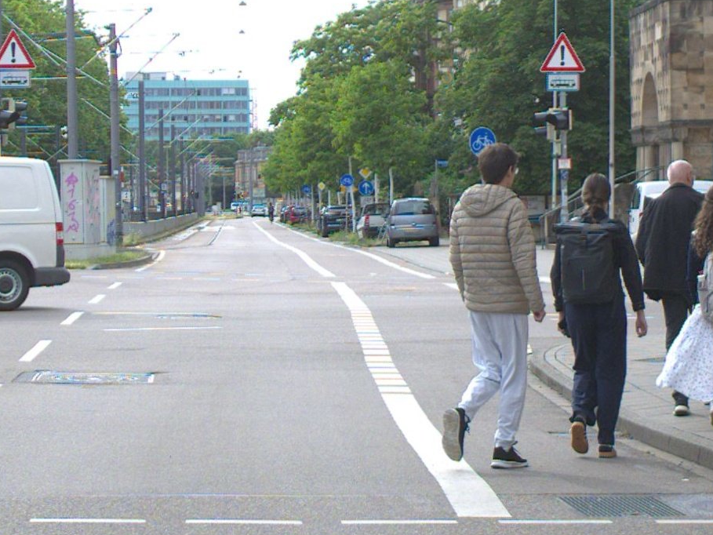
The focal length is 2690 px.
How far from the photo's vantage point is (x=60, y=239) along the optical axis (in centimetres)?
3403

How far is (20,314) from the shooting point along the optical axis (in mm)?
32064

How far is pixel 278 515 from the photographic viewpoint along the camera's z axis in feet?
41.5

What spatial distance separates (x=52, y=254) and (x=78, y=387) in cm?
1287

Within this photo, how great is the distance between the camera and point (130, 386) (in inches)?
855

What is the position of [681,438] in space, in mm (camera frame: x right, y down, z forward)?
(2039, 1063, 17007)

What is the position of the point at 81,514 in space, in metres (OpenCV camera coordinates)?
(-1.29, 1.15, 12.56)

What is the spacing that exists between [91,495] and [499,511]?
2066 millimetres

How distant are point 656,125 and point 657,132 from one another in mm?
241

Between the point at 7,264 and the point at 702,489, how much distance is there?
2075 centimetres

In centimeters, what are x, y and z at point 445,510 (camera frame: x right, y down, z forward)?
(42, 115, 1287)

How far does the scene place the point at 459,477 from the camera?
14.6 m

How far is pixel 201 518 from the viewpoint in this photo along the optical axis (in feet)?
40.5

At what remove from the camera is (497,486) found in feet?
46.2

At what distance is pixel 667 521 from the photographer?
1252 cm

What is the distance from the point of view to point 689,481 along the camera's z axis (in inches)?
572
